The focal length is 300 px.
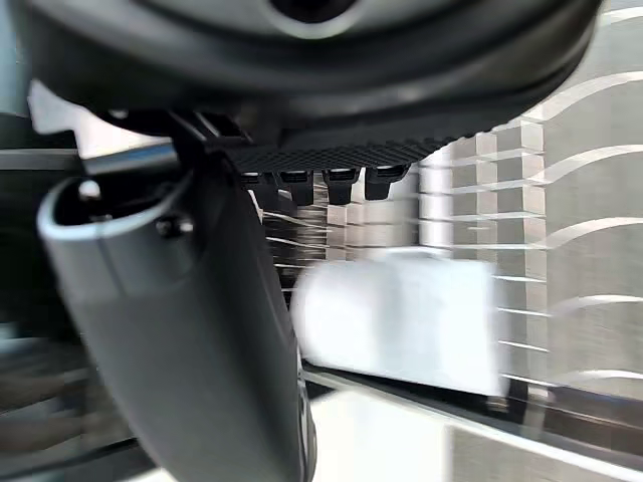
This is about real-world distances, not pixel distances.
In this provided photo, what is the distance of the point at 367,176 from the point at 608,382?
0.193 m

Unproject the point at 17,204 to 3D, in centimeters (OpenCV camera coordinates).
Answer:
(-13.0, -1.8, 12.6)

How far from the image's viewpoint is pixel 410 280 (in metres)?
0.181

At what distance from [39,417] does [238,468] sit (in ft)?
0.472

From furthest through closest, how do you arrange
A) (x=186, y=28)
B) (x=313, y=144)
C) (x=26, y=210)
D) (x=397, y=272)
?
(x=397, y=272) > (x=26, y=210) > (x=313, y=144) > (x=186, y=28)

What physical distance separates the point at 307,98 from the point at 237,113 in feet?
0.040

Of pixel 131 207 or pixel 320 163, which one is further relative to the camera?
pixel 320 163

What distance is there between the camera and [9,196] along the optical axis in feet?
0.406

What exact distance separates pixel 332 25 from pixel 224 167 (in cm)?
3.1

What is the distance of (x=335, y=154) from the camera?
0.252ft

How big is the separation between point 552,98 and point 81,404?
360 millimetres

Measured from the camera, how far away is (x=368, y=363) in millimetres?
190

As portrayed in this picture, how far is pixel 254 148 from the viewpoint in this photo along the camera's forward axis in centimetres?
6.9

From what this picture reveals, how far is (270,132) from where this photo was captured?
0.193 feet

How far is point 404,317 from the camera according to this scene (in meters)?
0.183

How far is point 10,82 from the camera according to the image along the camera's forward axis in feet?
0.391

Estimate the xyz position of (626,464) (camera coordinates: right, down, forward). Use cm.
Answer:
(13.6, 9.9, 13.1)

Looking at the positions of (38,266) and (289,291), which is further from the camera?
(289,291)

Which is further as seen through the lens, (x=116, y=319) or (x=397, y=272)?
(x=397, y=272)

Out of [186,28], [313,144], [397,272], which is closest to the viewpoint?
[186,28]

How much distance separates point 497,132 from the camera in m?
0.241

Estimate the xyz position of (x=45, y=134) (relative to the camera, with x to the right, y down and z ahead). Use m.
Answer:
(-0.113, -0.045, 0.120)

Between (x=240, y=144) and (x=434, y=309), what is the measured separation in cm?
14.9
